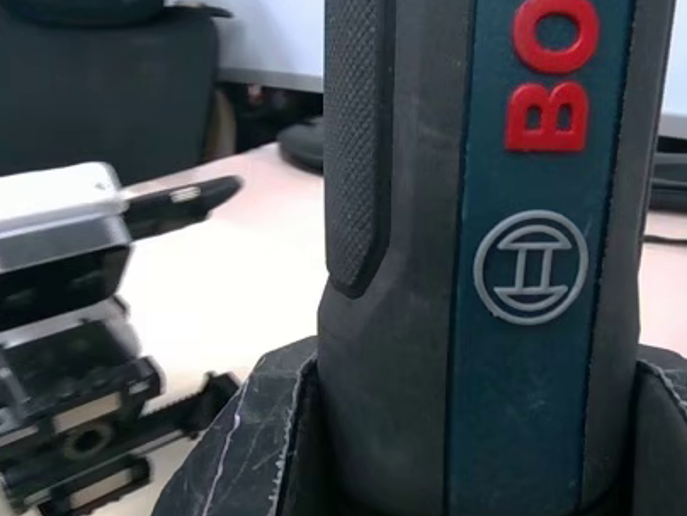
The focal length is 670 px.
Query: Range to the screwdriver at (504, 217) in inches? Leave out the unit.
Result: 2.5
Query: Estimate the camera's range to the spot at pixel (89, 298). Measure in inches. Leave out the unit.
Result: 8.3
Query: does the spot at pixel (390, 501) exceed 1 in in distance from the camera
Answer yes or no.
Result: Yes.
